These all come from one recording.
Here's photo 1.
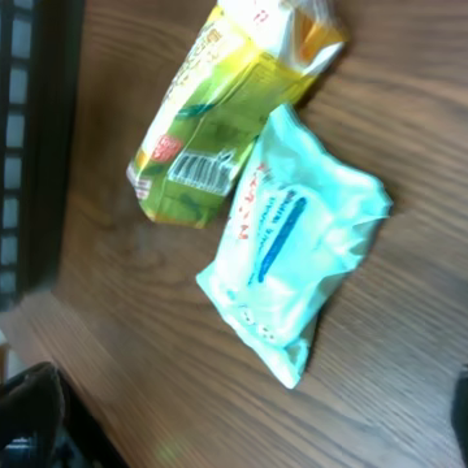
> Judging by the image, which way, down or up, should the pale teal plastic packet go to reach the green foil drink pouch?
Up.
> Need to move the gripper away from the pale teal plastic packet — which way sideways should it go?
Left.
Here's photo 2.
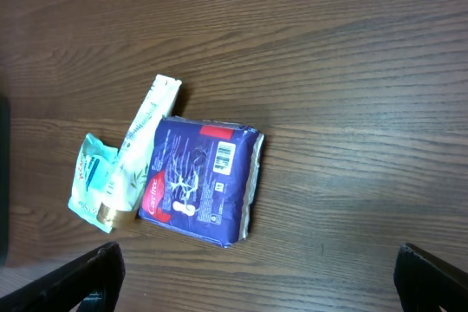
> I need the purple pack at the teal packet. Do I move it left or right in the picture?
Left.
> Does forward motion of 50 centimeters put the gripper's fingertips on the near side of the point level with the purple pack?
No.
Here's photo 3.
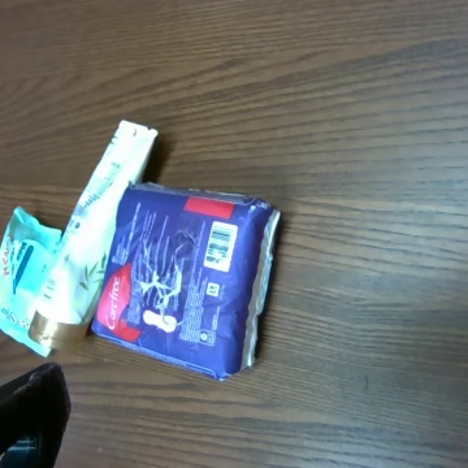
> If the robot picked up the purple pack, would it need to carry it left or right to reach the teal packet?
Left.
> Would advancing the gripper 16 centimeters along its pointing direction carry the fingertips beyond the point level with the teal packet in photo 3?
No.
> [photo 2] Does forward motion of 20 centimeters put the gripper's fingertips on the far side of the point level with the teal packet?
No.
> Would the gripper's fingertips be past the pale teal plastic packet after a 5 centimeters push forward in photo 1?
No.
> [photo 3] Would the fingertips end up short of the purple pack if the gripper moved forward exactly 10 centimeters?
Yes.
